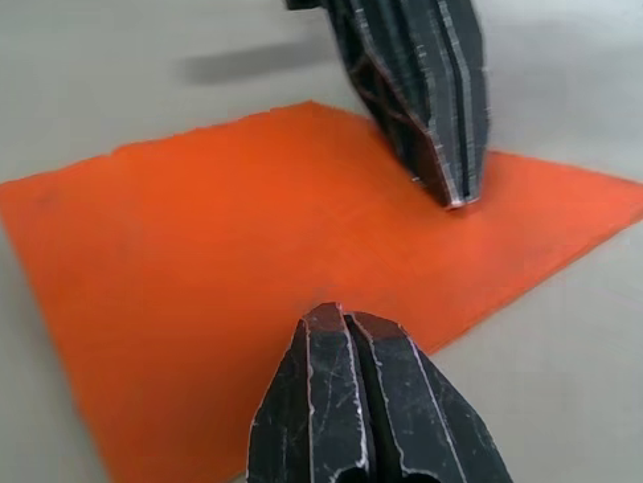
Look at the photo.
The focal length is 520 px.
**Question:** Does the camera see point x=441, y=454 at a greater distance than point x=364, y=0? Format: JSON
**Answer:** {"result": false}

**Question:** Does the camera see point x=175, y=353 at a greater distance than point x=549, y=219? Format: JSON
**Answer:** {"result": false}

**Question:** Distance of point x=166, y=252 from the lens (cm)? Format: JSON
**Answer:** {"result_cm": 11.5}

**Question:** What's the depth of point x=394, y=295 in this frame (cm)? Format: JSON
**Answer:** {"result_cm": 11.1}

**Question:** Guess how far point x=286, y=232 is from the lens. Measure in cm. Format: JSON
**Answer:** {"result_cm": 12.4}

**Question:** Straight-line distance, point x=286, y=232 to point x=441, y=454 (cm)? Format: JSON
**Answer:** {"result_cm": 7.2}

